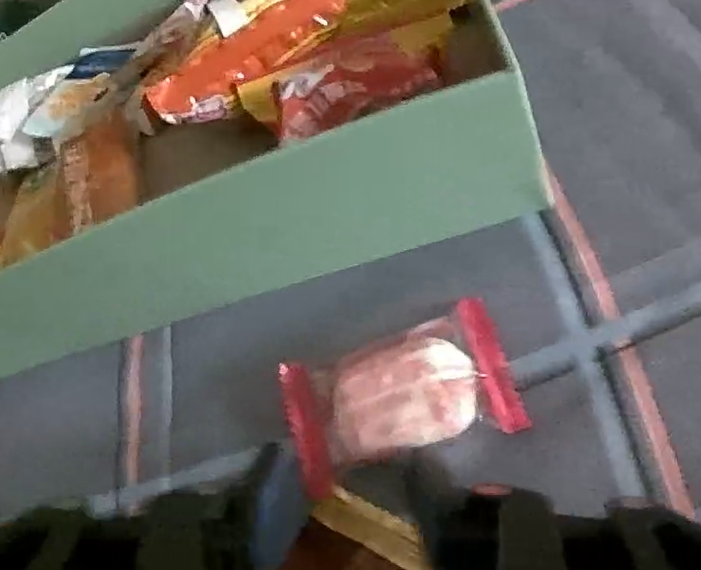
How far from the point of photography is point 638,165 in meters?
0.192

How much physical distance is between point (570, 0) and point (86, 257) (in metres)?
0.222

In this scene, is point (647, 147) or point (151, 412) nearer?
point (647, 147)

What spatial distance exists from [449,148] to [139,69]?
0.720 ft

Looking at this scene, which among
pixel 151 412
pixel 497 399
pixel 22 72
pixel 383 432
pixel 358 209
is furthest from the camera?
pixel 22 72

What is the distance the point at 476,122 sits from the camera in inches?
6.62

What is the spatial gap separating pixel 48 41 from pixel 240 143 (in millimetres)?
214

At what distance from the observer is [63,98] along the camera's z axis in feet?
1.043

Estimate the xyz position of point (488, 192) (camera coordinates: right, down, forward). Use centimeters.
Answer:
(4.2, -2.8, 19.0)

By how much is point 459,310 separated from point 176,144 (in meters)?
0.175

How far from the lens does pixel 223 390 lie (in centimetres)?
21.2

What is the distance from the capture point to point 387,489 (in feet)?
0.560

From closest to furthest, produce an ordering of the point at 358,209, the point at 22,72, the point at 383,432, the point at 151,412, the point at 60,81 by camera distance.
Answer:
the point at 383,432 → the point at 358,209 → the point at 151,412 → the point at 60,81 → the point at 22,72

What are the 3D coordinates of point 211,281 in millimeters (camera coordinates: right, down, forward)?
(-48, -1, 219)

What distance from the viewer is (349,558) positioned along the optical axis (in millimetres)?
159

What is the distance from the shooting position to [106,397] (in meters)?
0.232

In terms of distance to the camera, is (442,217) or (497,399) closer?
(497,399)

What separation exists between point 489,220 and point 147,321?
0.132m

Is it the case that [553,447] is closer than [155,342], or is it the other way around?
[553,447]

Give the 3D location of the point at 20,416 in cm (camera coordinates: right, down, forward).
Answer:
(-14.4, 5.6, 24.7)

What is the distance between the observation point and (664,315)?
0.537 feet

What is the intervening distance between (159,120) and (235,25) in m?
0.097

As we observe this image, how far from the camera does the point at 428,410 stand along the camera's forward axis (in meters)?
0.143
